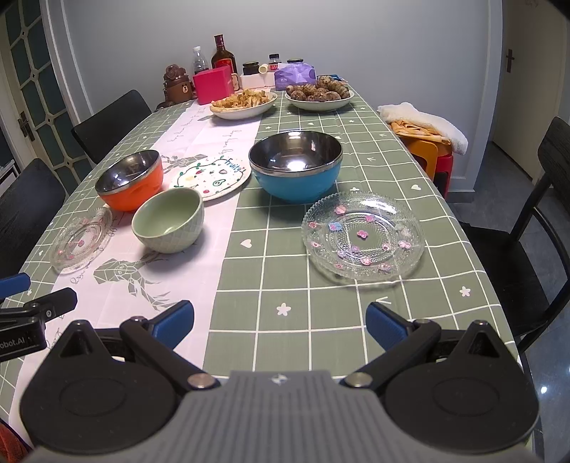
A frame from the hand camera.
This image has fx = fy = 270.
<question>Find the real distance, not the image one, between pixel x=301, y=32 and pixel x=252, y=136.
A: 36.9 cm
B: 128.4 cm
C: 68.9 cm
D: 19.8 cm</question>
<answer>C</answer>
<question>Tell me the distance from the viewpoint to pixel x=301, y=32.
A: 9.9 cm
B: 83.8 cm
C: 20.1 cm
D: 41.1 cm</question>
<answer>B</answer>
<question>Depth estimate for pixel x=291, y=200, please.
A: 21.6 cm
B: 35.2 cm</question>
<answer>B</answer>
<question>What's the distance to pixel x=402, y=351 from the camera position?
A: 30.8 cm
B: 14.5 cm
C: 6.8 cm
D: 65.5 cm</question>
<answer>C</answer>
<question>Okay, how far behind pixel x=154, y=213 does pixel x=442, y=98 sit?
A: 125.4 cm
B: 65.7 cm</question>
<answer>B</answer>
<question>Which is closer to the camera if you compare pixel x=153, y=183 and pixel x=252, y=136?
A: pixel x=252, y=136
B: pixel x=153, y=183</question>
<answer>B</answer>
